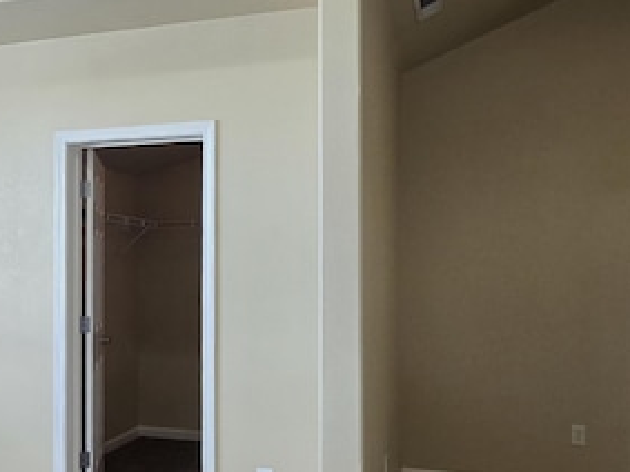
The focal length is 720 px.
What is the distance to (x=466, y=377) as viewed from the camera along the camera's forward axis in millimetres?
4946

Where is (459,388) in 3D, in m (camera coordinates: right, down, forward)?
(0.90, 1.00, 4.95)

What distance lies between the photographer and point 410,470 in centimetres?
497

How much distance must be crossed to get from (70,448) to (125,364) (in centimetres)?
209

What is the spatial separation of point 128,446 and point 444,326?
2.57 meters

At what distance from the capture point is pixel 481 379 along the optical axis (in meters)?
4.93

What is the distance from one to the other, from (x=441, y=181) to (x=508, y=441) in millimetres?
1727

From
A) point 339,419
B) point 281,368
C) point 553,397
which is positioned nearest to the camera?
point 339,419

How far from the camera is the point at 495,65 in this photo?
496 centimetres

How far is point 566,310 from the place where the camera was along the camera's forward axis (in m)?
4.86

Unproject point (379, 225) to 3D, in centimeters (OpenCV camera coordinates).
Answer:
(28, -4, 355)

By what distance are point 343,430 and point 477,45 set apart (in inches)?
121

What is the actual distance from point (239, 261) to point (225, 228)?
175 mm

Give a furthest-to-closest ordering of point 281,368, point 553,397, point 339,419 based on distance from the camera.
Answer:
point 553,397, point 281,368, point 339,419

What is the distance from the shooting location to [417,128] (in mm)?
5049

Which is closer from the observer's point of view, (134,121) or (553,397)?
(134,121)

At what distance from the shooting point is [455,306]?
4.98 metres

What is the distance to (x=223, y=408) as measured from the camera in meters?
3.47

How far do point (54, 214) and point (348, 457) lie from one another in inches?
77.3

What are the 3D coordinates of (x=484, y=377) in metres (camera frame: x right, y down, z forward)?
(1.05, 0.92, 4.93)

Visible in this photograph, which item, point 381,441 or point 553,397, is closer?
point 381,441

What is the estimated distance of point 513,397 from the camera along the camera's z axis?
4.89 meters

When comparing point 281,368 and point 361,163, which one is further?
point 281,368
